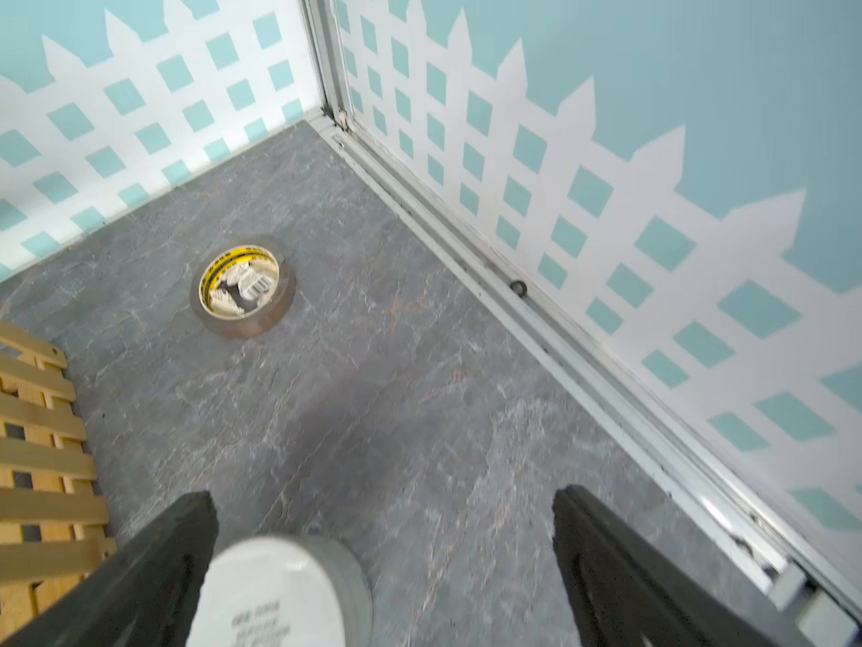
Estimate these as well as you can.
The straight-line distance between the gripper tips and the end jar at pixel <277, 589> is 0.115 metres.
